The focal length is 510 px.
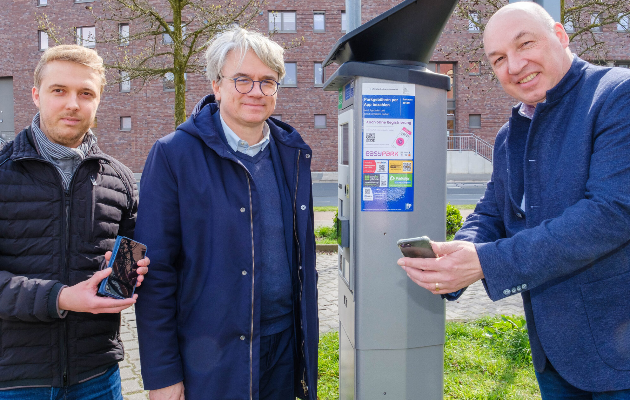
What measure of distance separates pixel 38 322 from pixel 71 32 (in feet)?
32.4

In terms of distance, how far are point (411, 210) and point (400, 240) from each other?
0.72m

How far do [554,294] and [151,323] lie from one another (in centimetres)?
141

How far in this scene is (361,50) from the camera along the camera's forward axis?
2392mm

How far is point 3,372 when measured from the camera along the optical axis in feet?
5.85

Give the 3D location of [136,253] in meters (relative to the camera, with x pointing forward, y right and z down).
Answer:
(1.74, -0.61, 0.18)

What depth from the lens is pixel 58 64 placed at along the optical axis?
1.94 m

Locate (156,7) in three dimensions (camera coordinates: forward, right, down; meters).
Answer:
(26.98, -8.46, -10.27)

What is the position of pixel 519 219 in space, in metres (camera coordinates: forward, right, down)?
(1.94, 0.78, 0.07)

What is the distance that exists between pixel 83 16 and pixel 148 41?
6429 millimetres

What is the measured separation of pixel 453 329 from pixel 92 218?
374cm

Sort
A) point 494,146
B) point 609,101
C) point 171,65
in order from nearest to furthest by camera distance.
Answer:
point 609,101 < point 494,146 < point 171,65

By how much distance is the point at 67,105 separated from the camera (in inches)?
75.6

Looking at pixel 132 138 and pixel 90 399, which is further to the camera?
pixel 132 138

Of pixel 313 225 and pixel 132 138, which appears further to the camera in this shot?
pixel 132 138

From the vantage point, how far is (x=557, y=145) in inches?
69.0

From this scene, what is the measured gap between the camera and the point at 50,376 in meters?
1.84

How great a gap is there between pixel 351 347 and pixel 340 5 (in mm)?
28381

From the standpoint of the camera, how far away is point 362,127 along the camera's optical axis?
237 centimetres

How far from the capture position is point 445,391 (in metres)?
3.63

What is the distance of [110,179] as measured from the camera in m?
2.06

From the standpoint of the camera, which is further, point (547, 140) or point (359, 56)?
point (359, 56)

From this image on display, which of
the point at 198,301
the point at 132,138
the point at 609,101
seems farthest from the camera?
the point at 132,138
